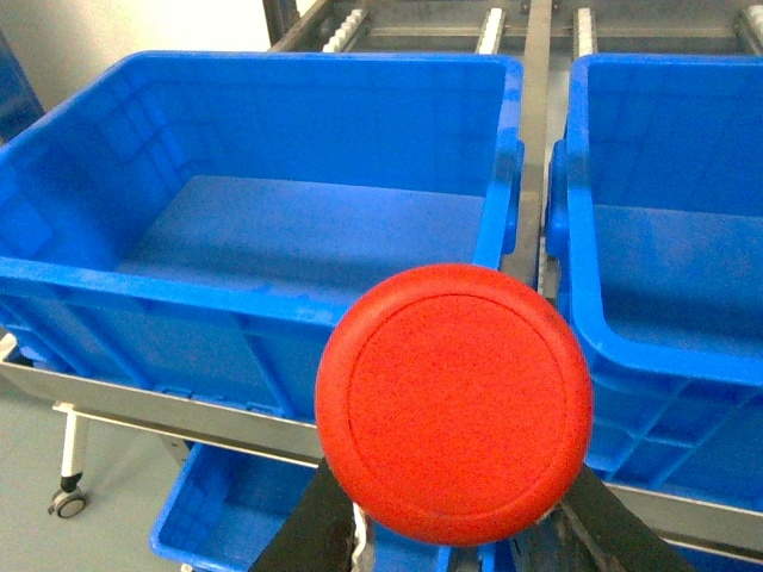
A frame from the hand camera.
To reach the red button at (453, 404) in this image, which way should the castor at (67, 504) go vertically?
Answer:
up
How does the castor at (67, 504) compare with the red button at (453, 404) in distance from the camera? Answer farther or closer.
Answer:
farther
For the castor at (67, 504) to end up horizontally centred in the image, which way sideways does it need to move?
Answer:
right
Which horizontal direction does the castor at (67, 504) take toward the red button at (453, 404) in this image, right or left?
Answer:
right
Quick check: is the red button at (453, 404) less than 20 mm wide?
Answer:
no
